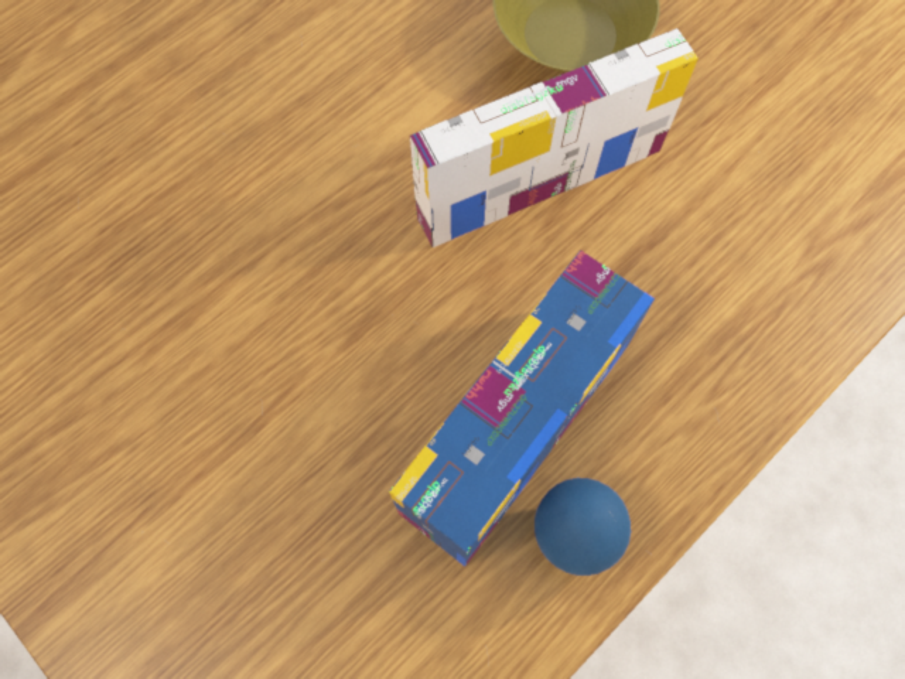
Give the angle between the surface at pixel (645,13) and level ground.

54 deg

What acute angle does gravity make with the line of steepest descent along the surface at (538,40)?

90 deg

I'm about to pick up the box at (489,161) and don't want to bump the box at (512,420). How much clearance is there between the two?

4 inches

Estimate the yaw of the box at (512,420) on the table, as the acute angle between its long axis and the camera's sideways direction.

52 deg

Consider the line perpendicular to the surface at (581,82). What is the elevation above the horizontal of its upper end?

90 deg

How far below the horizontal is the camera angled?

69 deg

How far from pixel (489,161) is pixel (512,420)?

8 inches

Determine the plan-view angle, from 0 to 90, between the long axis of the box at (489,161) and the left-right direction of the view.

25 deg

